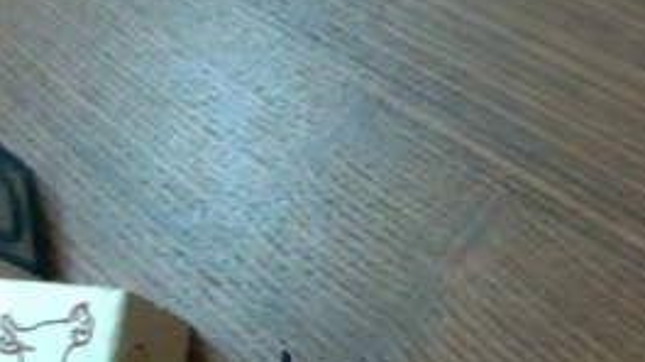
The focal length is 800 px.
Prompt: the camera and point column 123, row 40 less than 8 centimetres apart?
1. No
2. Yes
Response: 1.

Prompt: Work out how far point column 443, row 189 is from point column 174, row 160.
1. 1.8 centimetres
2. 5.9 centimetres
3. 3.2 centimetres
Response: 2.

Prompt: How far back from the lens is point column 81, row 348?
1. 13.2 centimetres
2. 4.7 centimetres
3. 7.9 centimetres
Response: 1.

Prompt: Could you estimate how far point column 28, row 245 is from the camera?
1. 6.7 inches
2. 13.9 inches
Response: 1.

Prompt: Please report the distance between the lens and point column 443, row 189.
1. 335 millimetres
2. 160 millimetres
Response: 2.

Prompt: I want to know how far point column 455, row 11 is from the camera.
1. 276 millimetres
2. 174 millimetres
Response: 2.

